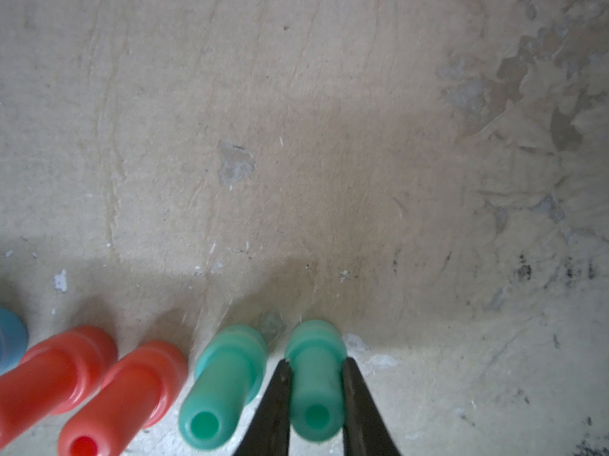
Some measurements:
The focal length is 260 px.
> Need to know the nearer one: pixel (163, 377) or the teal plastic stamp at pixel (316, 411). Tell me briefly.
The teal plastic stamp at pixel (316, 411) is nearer the lens.
> Can you tell how far pixel (394, 117) is from the camera in metres? Tell me briefly.
Around 0.114 m.
> What depth would a depth sensor at the camera report for pixel (318, 15) in metres? Tell me briefly.
Roughly 0.113 m from the viewpoint.
